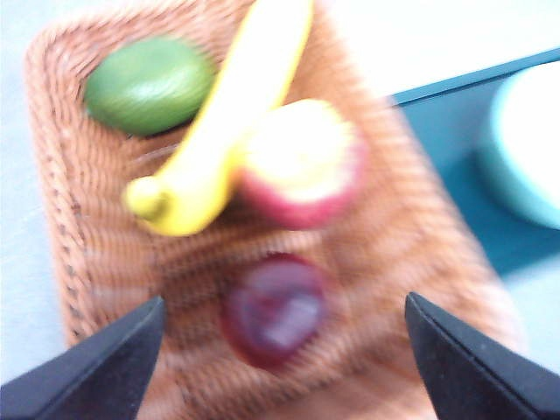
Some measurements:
(1) Is the direct distance between the red apple and the gripper's fingertips over 2 inches?
Solution: Yes.
(2) Would the fingertips overshoot the level of the plum were the gripper moved 0.9 inches forward along its axis?
Solution: No.
(3) In the frame, which way do you look from the red apple to find the plum: down or up?
Solution: down
